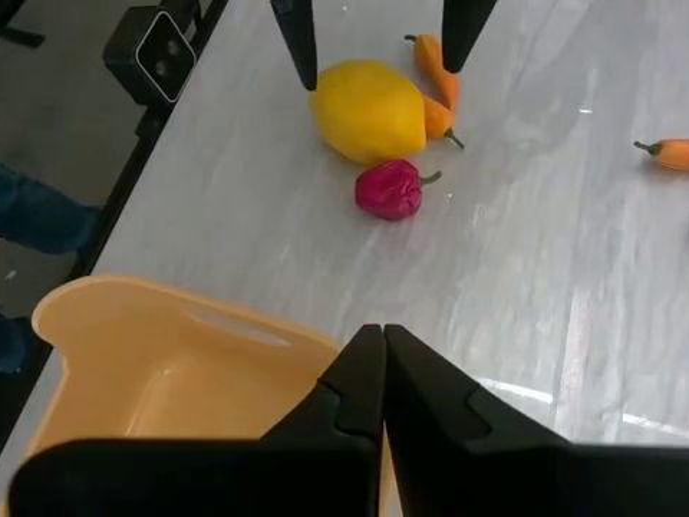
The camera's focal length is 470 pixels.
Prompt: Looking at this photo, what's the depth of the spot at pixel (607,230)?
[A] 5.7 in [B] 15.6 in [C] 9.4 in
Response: [C]

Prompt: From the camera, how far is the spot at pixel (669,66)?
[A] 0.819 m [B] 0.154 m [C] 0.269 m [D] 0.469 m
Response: [C]

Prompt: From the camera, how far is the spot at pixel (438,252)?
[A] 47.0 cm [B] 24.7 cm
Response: [B]

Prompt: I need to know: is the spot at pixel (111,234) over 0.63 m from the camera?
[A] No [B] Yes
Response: [A]

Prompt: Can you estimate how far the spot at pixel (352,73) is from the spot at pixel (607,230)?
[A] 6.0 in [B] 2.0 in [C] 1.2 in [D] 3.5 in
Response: [A]

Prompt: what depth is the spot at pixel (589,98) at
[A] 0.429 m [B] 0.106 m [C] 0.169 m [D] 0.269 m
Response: [D]

